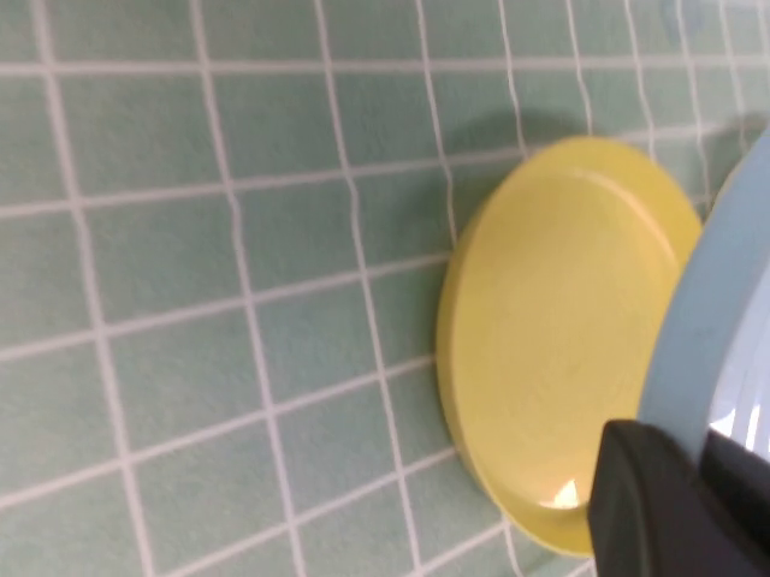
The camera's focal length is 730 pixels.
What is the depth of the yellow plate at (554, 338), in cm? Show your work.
Physical size ~ 17.6 cm
Edges: (491, 497), (610, 140)
Size in the image = sqrt((610 - 491)**2 + (497 - 140)**2) = 376 px
Depth = focal length * physical size / size in the image = 730 * 17.6 / 376 = 34.2 cm
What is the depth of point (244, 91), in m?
0.27
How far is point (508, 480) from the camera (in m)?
0.33
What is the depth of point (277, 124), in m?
0.28
